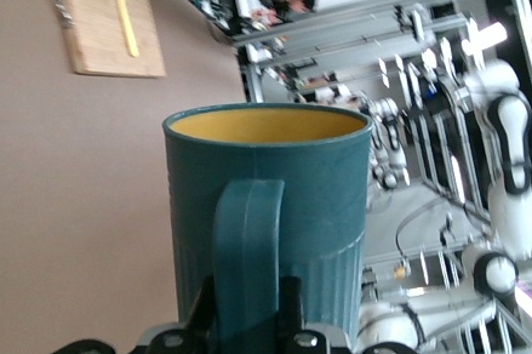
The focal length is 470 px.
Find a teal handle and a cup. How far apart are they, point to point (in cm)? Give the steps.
Teal handle: pixel (250, 204), depth ~ 13.9 cm
Cup: pixel (269, 177), depth ~ 14.7 cm
Offset across the image ~ 0.9 cm
Depth offset = 14.7 - 13.9 = 0.8 cm
Straight-line distance = sqrt(offset across the image**2 + depth offset**2) = sqrt(0.9**2 + 0.8**2) = 1.2 cm
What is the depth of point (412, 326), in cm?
117.5
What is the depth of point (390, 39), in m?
2.450
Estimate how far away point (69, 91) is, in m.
0.616
